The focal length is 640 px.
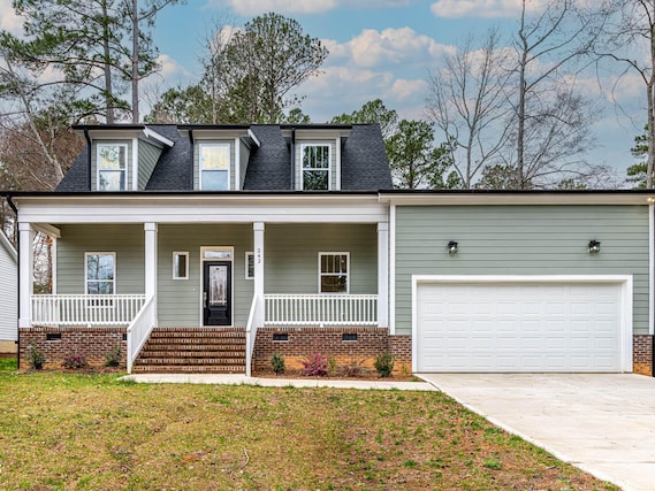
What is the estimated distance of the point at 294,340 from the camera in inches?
574

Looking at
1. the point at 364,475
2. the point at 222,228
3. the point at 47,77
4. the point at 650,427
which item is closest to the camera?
the point at 364,475

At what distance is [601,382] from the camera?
12.7 metres

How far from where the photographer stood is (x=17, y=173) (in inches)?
1052

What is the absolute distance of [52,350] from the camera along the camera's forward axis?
1443 centimetres

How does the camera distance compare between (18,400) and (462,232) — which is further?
(462,232)

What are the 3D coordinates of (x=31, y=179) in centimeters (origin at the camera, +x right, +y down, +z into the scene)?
(-1215, -270, 2619)

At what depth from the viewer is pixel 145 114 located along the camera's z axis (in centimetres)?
2854

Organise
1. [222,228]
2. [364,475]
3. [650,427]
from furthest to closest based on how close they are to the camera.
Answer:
[222,228]
[650,427]
[364,475]

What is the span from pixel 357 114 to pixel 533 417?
20.7 meters

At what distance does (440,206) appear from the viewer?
14453mm

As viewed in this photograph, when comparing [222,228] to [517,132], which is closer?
[222,228]

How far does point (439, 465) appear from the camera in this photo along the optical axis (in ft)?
20.9

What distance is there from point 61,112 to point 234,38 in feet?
25.3

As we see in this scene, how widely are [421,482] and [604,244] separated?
10.2 m

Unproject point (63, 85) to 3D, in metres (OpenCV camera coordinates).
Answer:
(-10.13, -6.15, 24.50)

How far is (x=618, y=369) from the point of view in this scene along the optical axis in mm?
14193

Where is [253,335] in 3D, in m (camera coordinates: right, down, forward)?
(-1.65, 2.01, 14.21)

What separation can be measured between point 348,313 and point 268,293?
231cm

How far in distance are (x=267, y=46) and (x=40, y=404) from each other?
2094cm

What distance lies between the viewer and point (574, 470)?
5.88 metres

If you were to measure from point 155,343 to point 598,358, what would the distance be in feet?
32.8

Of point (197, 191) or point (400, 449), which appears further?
point (197, 191)
